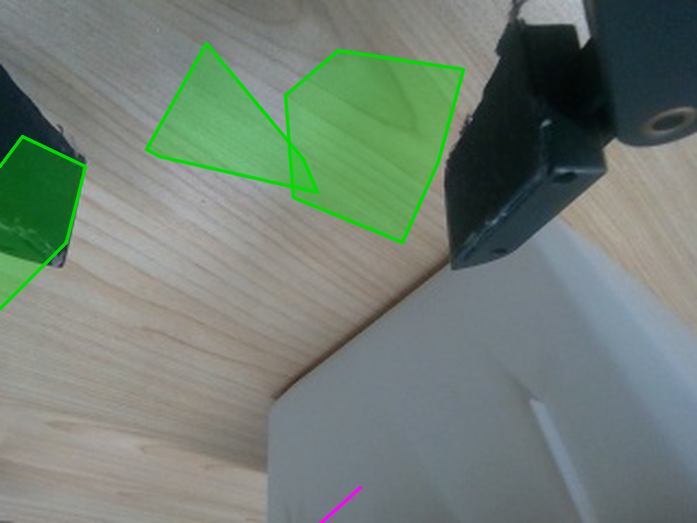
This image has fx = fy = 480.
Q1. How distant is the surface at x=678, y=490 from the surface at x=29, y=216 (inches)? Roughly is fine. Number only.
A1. 5

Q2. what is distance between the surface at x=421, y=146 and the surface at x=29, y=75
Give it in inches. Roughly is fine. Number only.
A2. 4

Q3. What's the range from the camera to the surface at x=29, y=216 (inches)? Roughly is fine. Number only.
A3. 3

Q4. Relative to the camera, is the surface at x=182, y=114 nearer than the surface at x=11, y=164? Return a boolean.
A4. false

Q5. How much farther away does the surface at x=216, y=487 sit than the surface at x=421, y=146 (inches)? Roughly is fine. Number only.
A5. 6

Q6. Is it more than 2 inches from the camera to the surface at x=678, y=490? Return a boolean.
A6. true

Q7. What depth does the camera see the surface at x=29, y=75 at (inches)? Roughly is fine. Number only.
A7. 5

